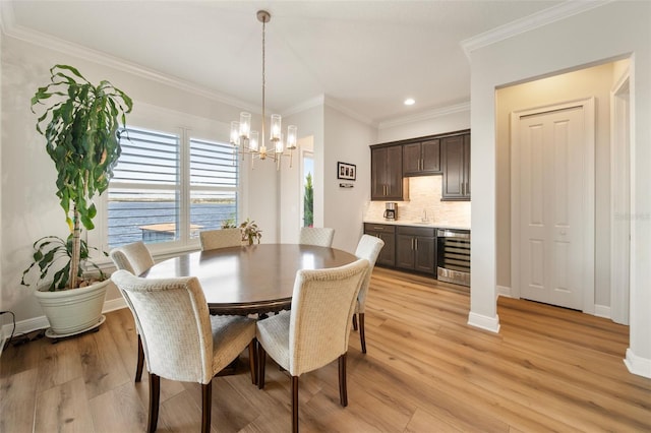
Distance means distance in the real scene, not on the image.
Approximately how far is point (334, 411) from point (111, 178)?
2.99 m

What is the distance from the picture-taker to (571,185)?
9.35 ft

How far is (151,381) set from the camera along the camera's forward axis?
1.33 m

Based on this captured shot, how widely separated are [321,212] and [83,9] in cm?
314

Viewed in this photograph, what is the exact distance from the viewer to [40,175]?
8.00 ft

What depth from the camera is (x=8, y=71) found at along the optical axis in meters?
2.28

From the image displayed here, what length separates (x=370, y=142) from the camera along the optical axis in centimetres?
493

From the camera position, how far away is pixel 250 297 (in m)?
1.32

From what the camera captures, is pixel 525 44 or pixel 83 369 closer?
pixel 83 369

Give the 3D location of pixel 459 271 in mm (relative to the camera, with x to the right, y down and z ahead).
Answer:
(2003, 830, 3771)

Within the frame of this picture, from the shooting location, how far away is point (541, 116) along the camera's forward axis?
3.02 m

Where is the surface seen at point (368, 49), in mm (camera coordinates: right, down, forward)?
(449, -1739, 2617)

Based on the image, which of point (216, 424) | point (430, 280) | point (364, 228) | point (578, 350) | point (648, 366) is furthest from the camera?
point (364, 228)

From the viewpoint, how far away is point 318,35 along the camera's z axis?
2.39m

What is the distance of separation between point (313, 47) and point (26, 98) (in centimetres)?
277

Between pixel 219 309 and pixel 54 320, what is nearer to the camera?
pixel 219 309

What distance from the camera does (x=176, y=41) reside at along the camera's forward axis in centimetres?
249

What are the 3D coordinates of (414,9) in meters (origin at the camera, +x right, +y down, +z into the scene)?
(0.73, -1.70, 2.06)

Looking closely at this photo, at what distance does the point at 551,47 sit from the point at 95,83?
445 centimetres

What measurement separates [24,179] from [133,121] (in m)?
1.12

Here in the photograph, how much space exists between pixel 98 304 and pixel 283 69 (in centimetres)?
315

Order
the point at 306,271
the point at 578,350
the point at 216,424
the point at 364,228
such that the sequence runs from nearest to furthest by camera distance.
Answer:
the point at 306,271
the point at 216,424
the point at 578,350
the point at 364,228

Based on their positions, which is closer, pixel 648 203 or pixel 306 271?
pixel 306 271
